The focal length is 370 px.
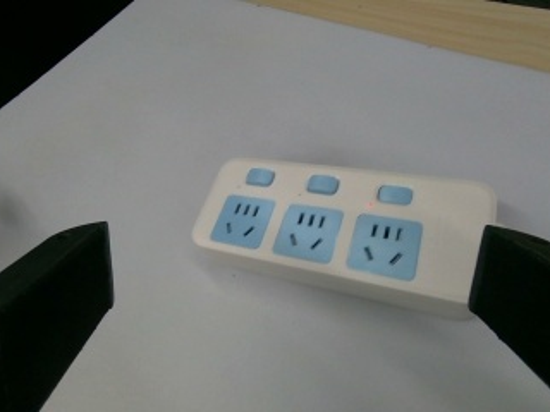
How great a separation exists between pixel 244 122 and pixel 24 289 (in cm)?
27.0

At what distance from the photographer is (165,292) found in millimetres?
249

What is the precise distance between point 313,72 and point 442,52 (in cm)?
10.2

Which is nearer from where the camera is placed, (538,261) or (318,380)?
(538,261)

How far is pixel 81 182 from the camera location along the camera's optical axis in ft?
1.086

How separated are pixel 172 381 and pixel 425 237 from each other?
0.164m

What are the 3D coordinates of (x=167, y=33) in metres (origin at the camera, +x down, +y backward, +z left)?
(-0.202, -0.428, 0.126)

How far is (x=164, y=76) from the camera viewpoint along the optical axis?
38.5 cm

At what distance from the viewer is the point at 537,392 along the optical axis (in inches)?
6.85

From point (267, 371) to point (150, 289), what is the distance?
0.328 feet

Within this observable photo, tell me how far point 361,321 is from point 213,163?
6.51 inches

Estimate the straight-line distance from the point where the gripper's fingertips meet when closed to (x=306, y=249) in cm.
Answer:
9.9

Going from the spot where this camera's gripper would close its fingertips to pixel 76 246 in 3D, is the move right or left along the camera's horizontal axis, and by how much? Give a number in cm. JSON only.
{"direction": "left", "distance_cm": 4.3}

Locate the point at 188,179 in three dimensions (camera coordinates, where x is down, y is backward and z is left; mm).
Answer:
(-22, -299, 70)

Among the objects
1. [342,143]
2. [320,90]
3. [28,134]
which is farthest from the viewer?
[28,134]

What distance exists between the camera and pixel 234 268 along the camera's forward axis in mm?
245

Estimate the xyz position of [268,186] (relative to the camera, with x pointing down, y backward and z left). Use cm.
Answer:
(-1.3, -23.8, 0.4)

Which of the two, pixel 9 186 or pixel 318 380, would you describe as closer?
pixel 318 380

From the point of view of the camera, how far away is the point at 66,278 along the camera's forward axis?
0.071 metres

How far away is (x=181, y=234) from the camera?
272mm

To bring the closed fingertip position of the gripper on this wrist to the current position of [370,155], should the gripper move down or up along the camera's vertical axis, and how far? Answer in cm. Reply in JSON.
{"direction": "up", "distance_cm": 4.2}

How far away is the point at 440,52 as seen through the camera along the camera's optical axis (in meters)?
0.302

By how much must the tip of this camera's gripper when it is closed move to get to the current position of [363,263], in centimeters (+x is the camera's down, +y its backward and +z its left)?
(2.3, -8.4, -4.4)

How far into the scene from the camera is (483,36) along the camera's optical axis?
0.323m

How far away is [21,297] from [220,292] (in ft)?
0.607

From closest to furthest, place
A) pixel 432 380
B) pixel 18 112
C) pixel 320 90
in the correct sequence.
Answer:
1. pixel 432 380
2. pixel 320 90
3. pixel 18 112
